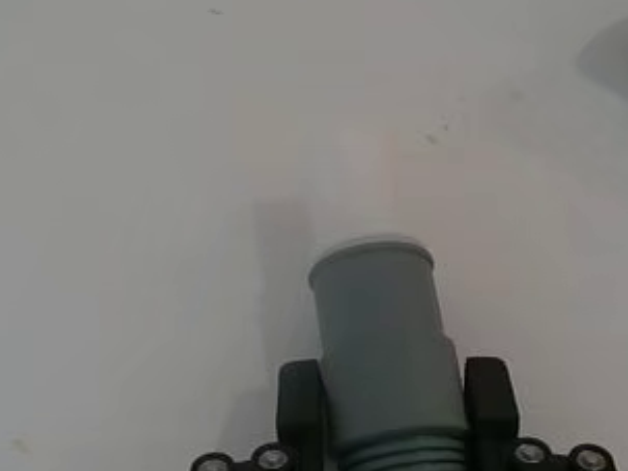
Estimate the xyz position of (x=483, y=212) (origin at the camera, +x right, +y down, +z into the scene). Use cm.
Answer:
(3.3, -0.4, 15.6)

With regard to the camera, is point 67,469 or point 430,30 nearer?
point 67,469

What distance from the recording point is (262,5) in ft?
0.597

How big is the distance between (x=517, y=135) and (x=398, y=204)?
0.103 ft

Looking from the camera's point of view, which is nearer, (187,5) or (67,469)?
(67,469)

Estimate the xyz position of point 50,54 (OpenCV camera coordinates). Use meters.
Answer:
(-0.053, -0.036, 0.172)

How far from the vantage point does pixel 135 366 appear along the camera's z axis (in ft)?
0.461

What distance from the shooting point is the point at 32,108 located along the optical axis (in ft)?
0.541

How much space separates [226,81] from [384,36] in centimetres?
3.6

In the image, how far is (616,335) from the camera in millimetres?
144

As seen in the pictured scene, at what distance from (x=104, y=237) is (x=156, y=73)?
3.8 cm

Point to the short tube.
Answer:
(382, 345)

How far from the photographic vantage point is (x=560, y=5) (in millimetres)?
188

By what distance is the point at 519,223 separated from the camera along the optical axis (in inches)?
6.13

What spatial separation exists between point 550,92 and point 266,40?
6.1 centimetres

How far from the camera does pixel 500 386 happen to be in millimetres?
136

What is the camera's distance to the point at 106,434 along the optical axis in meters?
0.134
